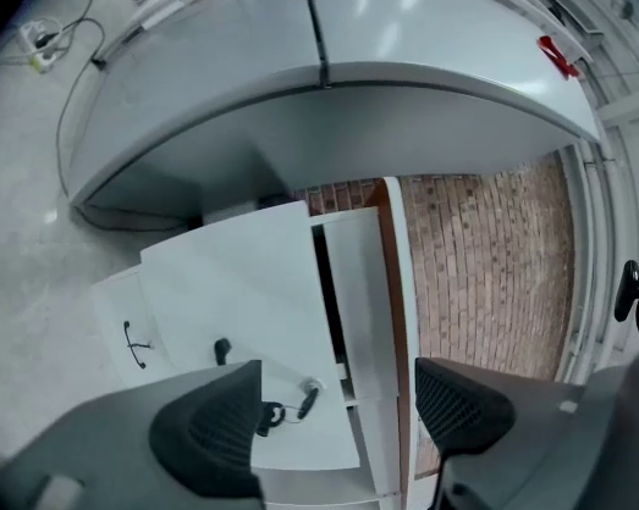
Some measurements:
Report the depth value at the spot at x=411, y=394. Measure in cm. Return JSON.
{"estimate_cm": 19.0}
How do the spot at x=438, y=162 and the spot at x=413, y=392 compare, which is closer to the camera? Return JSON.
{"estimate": "spot at x=413, y=392"}
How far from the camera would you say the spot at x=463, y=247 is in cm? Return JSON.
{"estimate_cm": 74.4}
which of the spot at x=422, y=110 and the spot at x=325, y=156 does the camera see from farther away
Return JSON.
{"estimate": "spot at x=325, y=156"}
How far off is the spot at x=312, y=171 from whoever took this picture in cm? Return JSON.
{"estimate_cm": 59.5}
